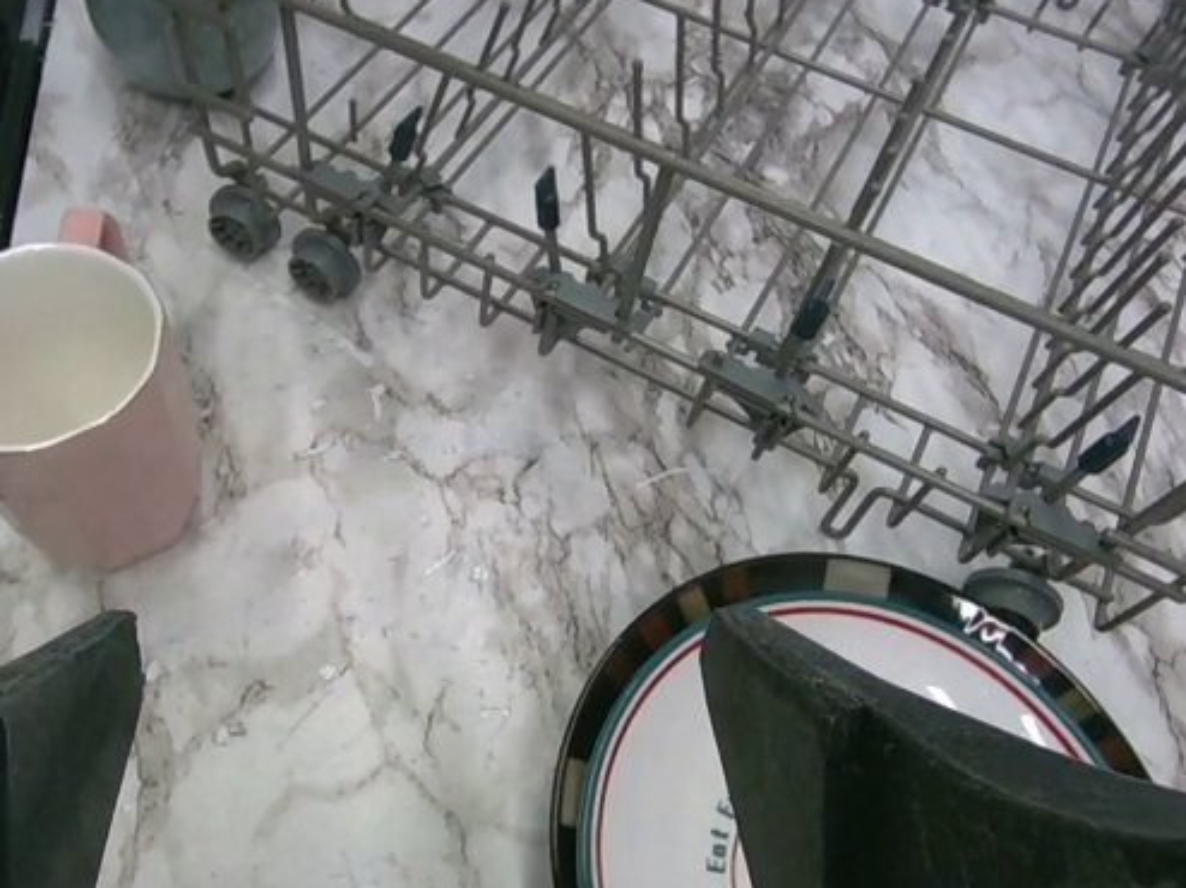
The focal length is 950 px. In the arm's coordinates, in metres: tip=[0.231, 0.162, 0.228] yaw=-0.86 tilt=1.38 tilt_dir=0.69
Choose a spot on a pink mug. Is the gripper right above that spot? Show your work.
Pink mug: at (42, 373)
Where the gripper would land: (394, 850)
Error right in the picture ≈ -0.132 m
Error up in the picture ≈ 0.155 m
Picture right, in the arm's axes = (cos(yaw), sin(yaw)) = (cos(-0.86), sin(-0.86)) = (0.652, -0.758)
Picture up, in the arm's axes = (-sin(yaw), cos(yaw)) = (0.758, 0.652)
Move = error right × picture right + error up × picture up = -0.132 × (0.652, -0.758) + 0.155 × (0.758, 0.652) = (0.031, 0.201) m
Target = tip + move = (0.231, 0.162) + (0.031, 0.201) = (0.262, 0.363) m
Length of the move = √(0.031² + 0.201²) = 0.203 m
Lined up (within 0.02 m)? 0.203 ≥ 0.02, so no
